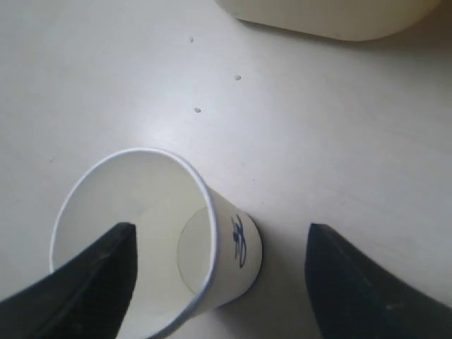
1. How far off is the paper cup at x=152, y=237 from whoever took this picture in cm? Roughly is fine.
About 19 cm.
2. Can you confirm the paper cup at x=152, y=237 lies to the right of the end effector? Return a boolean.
False
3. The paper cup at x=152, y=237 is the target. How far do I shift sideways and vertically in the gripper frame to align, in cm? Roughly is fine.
Left by 4 cm, down by 4 cm.
